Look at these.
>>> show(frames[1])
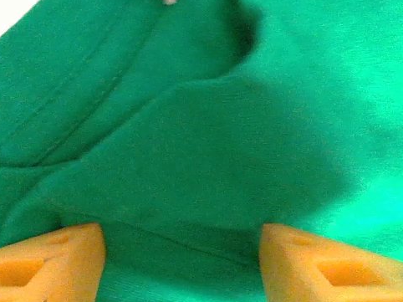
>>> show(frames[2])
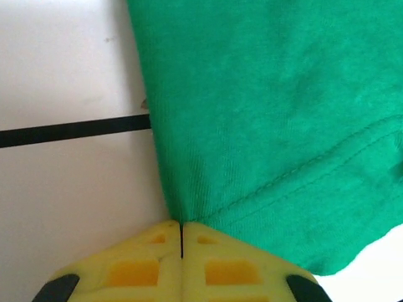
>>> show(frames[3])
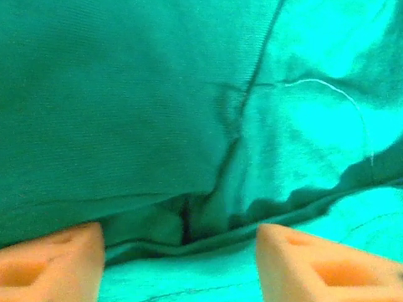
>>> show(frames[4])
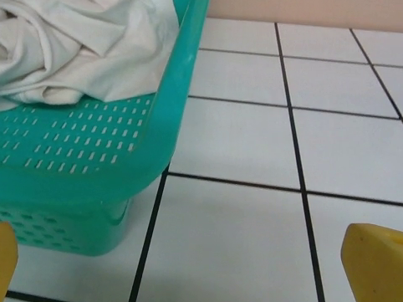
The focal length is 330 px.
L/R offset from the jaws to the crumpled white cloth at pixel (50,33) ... 10.1 centimetres left
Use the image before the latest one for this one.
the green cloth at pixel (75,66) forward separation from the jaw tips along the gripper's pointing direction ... 2.3 centimetres
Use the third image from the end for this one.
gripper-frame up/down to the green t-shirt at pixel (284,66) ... 4.3 centimetres up
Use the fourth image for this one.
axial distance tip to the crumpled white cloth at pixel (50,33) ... 19.5 centimetres
